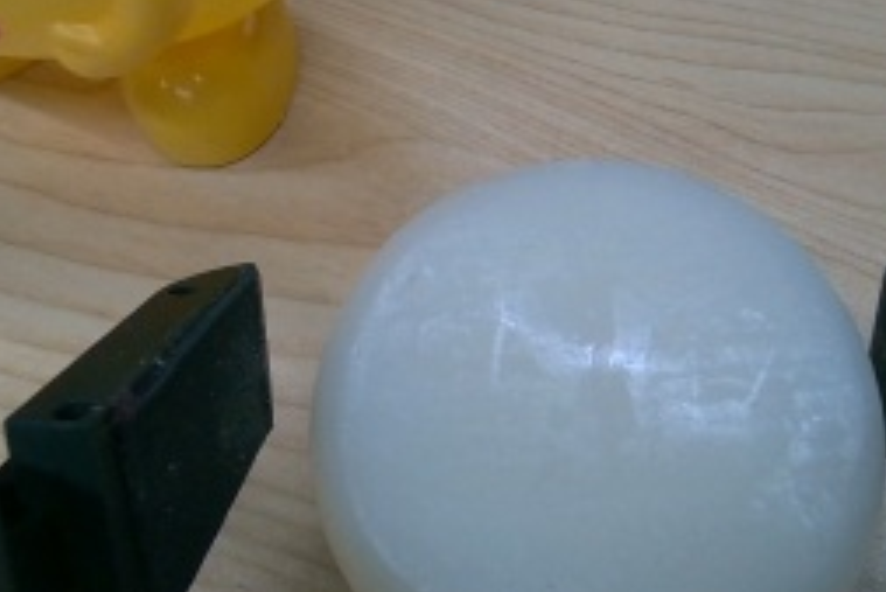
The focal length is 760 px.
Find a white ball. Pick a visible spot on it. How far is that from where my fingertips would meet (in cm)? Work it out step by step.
Where the fingertips would meet: at (563, 324), depth ≈ 11.2 cm
White ball: at (600, 432), depth ≈ 6.7 cm
Forward = object depth - fingertip depth = 6.7 - 11.2 = -4.5 cm
Right of the fingertips ≈ 0.0 cm
Down from the fingertips ≈ 0.7 cm
Total distance = sqrt(forward^2 + right^2 + down^2) = sqrt((-4.5)^2 + 0.0^2 + 0.7^2) = 4.6 cm
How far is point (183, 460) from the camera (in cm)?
7.3
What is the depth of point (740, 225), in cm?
7.9
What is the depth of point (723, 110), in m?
0.145
